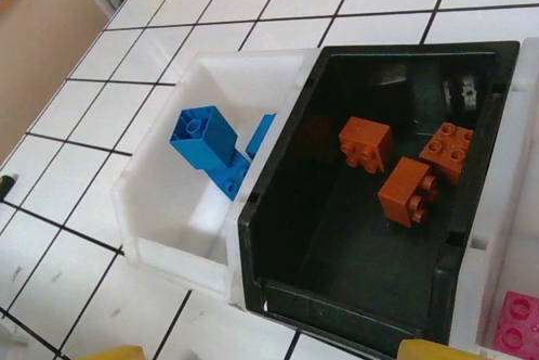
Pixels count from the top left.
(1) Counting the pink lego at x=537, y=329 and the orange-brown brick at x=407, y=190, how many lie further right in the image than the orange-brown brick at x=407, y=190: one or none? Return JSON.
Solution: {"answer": "one"}
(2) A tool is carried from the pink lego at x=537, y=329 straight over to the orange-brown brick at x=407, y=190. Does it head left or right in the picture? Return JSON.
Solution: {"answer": "left"}
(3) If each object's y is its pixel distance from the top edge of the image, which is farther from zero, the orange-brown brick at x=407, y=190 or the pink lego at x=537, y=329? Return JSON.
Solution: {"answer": "the pink lego"}
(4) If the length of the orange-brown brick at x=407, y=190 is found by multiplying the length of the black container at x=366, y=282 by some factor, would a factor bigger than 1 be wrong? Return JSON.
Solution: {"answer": "yes"}
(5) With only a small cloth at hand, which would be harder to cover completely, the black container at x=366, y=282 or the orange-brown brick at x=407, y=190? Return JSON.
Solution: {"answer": "the black container"}
